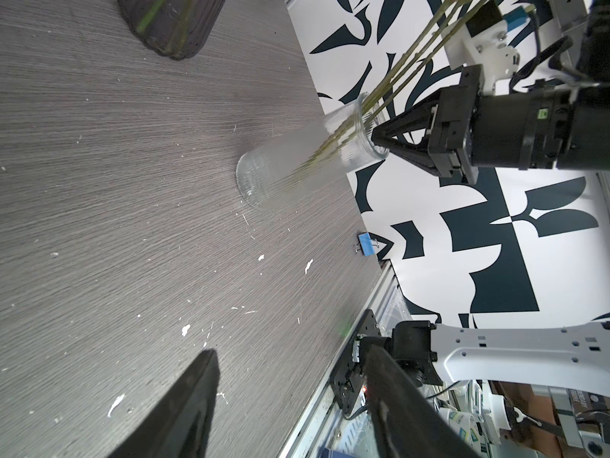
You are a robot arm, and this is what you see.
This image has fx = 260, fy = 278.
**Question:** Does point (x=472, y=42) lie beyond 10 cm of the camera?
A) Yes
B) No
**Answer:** A) Yes

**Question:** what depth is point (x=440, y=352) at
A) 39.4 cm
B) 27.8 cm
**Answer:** A) 39.4 cm

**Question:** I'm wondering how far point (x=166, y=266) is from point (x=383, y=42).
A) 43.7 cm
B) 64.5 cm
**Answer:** B) 64.5 cm

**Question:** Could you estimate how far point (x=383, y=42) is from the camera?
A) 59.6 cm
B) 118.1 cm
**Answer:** A) 59.6 cm

